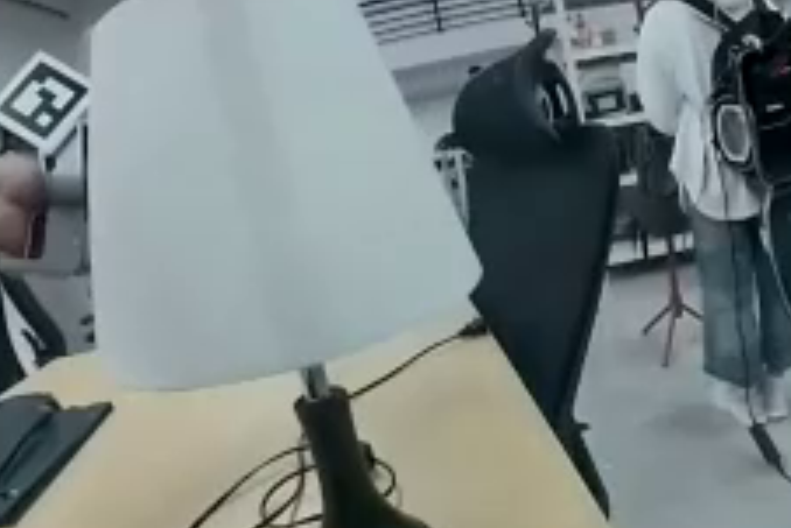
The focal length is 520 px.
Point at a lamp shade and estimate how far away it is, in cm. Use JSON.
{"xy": [274, 222], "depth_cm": 19.5}
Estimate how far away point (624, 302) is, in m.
2.825
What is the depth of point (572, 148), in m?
0.622
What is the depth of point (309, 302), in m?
0.194
